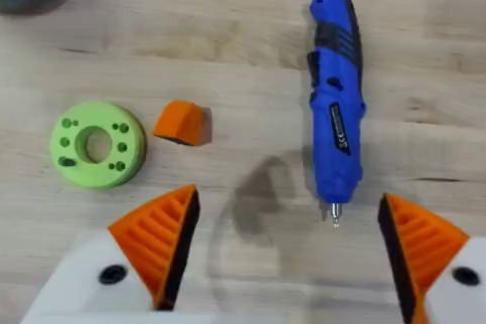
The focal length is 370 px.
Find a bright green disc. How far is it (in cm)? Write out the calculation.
Pixel: (90, 116)
Opposite edges: (50, 144), (144, 144)
Size in the image = 144 - 50 = 94 px
Physical size ≈ 9.1 cm
Depth = focal length · physical size / size in the image = 370 · 9.1 / 94 = 35.8 cm
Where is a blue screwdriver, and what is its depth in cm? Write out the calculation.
Pixel: (338, 106)
Opposite edges: (313, 113), (365, 111)
Size in the image = √((365 - 313)² + (113 - 111)²) = 52 px
Physical size ≈ 5.1 cm
Depth = focal length · physical size / size in the image = 370 · 5.1 / 52 = 36.3 cm
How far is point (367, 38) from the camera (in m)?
0.390
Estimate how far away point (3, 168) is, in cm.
38.8
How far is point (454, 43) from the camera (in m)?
0.390
